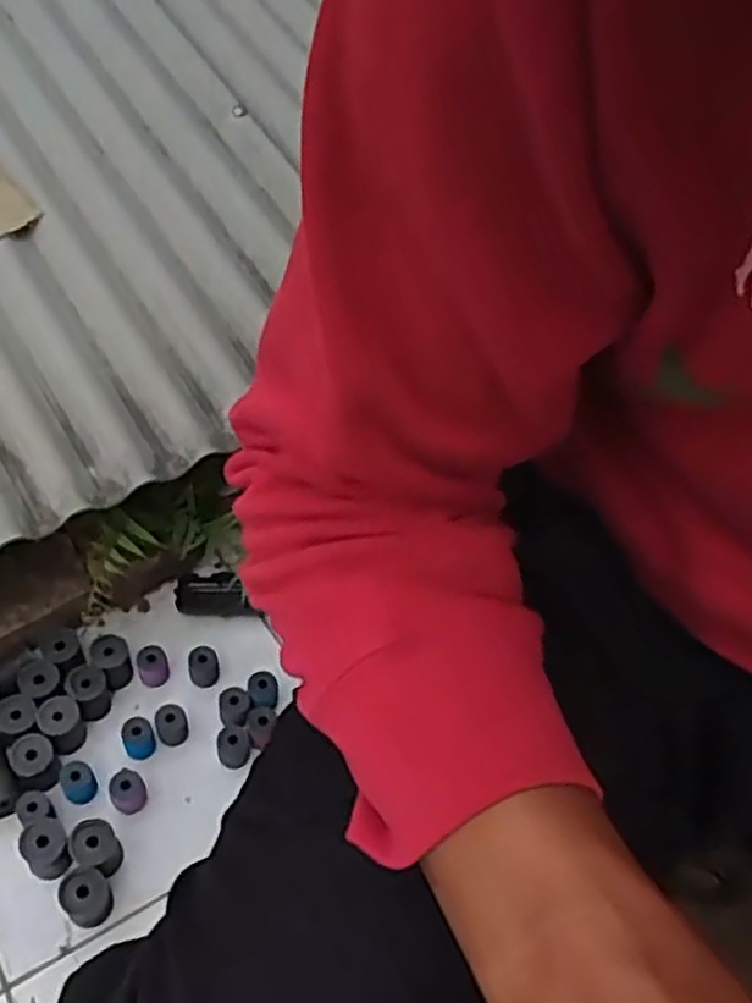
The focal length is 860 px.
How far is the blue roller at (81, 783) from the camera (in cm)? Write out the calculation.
Edges: (78, 760), (78, 805)
Physical size ≈ 4.5 cm
Apparent size = 805 - 760 = 45 px
Depth = focal length × physical size / apparent size = 860 × 4.5 / 45 = 86.0 cm
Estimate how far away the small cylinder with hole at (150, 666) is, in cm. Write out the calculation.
Edges: (152, 645), (152, 688)
Physical size ≈ 4.8 cm
Apparent size = 688 - 645 = 43 px
Depth = focal length × physical size / apparent size = 860 × 4.8 / 43 = 96.0 cm
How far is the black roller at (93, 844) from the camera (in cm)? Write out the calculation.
Edges: (104, 820), (104, 877)
Physical size ≈ 5.4 cm
Apparent size = 877 - 820 = 57 px
Depth = focal length × physical size / apparent size = 860 × 5.4 / 57 = 81.5 cm
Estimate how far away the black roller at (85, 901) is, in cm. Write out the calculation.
Edges: (86, 867), (86, 929)
Physical size ≈ 5.7 cm
Apparent size = 929 - 867 = 62 px
Depth = focal length × physical size / apparent size = 860 × 5.7 / 62 = 79.1 cm
